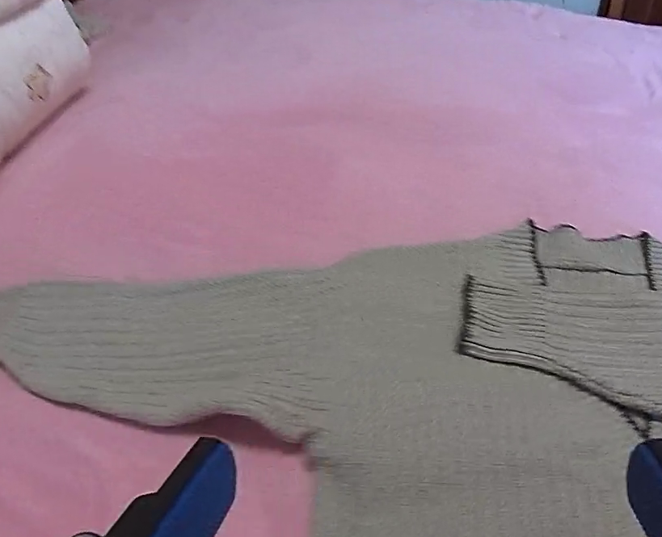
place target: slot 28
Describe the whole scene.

A greyish-beige knitted garment with dark trim is spread out on a soft pink surface. One sleeve stretches out to the left, while another ribbed part with a dark edge lies folded across the front. Blue and black gripper fingers show at the bottom, and a pale cushion-like item sits in the top left corner.

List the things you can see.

A knitted garment, a pink cover, a pale cushion-like item and two blue and black gripper fingers.

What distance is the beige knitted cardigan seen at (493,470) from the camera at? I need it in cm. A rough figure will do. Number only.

31

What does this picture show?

It shows a knitted top laid out on a pink cover in front of a gripper.

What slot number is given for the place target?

Slot 28

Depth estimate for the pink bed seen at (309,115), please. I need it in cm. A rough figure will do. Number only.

69

